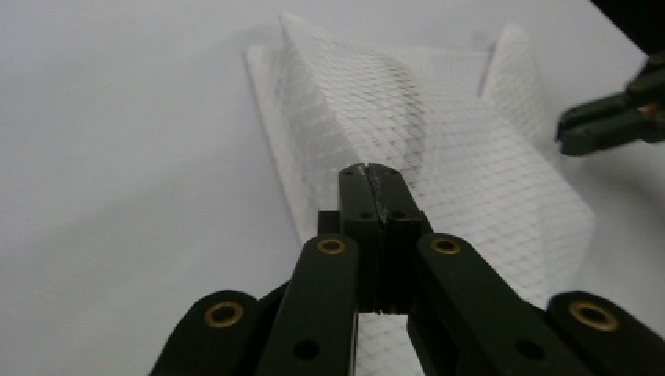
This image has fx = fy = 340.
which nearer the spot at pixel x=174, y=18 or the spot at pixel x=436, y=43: spot at pixel x=174, y=18
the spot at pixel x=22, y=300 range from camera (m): 0.127
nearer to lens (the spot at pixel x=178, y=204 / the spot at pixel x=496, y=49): spot at pixel x=178, y=204
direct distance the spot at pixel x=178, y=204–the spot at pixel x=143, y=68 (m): 0.078
